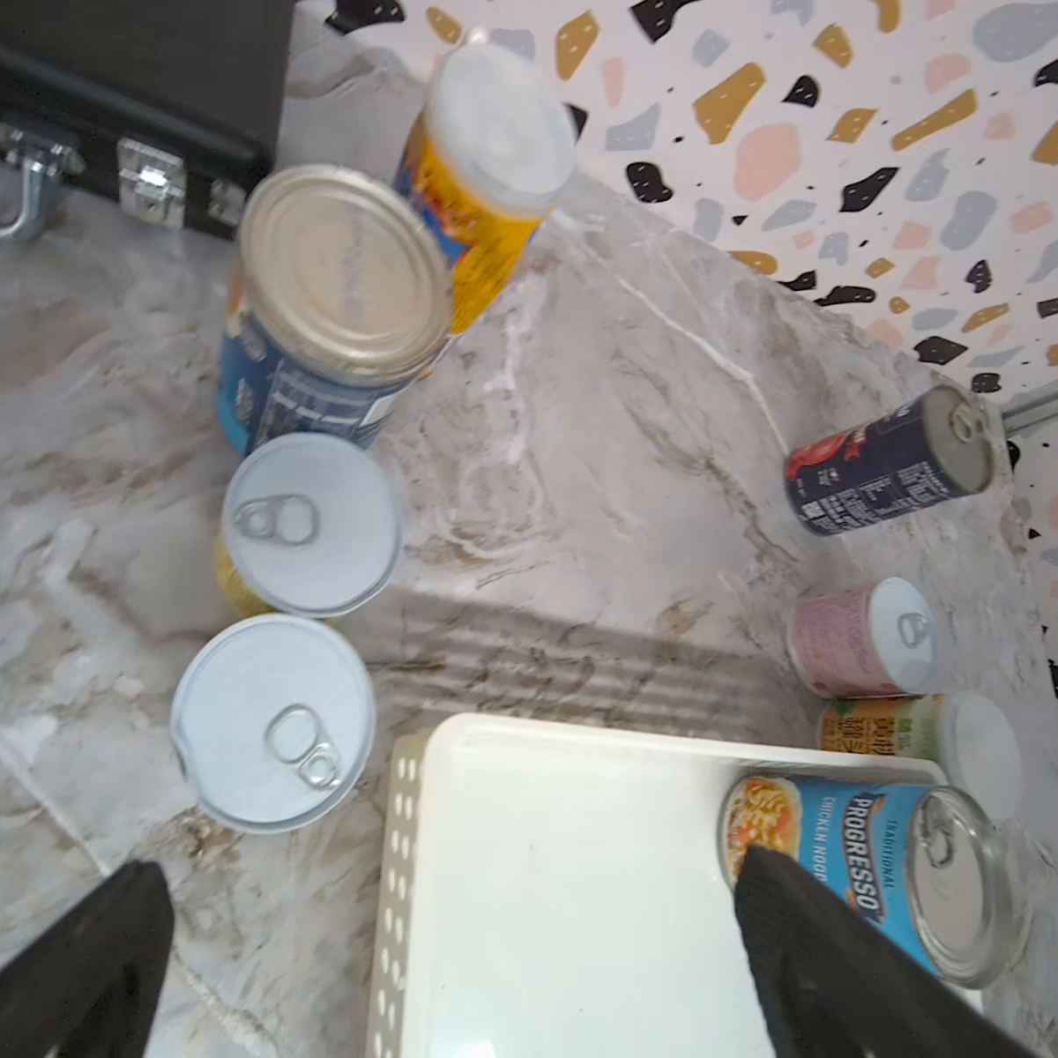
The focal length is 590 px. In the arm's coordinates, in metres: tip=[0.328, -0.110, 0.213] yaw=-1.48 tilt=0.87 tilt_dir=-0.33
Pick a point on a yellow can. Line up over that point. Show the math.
Yellow can: pixel (491, 148)
Spot straight below the gripper: (286, 808)
Error right in the image ~ 0.041 m
Error up in the image ~ 0.221 m
Image right, in the arm's axes = (cos(yaw), sin(yaw)) = (cos(-1.48), sin(-1.48)) = (0.091, -0.996)
Image up, in the arm's axes = (-sin(yaw), cos(yaw)) = (0.996, 0.091)
Move = error right * image right + error up * image up = 0.041 * (0.091, -0.996) + 0.221 * (0.996, 0.091) = (0.224, -0.021) m
Target = tip + move = (0.328, -0.110) + (0.224, -0.021) = (0.552, -0.131) m
Distance to move = sqrt(0.224**2 + (-0.021)**2) = 0.225 m
Lined up before moving (within 0.02 m)? 0.225 >= 0.02, so no
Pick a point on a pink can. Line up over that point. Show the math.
Pink can: pixel (861, 633)
Spot straight below the gripper: (286, 808)
Error right in the image ~ 0.367 m
Error up in the image ~ 0.087 m
Image right, in the arm's axes = (cos(yaw), sin(yaw)) = (cos(-1.48), sin(-1.48)) = (0.091, -0.996)
Image up, in the arm's axes = (-sin(yaw), cos(yaw)) = (0.996, 0.091)
Move = error right * image right + error up * image up = 0.367 * (0.091, -0.996) + 0.087 * (0.996, 0.091) = (0.120, -0.358) m
Target = tip + move = (0.328, -0.110) + (0.120, -0.358) = (0.448, -0.468) m
Distance to move = sqrt(0.120**2 + (-0.358)**2) = 0.378 m
Lined up before moving (within 0.02 m)? 0.378 >= 0.02, so no
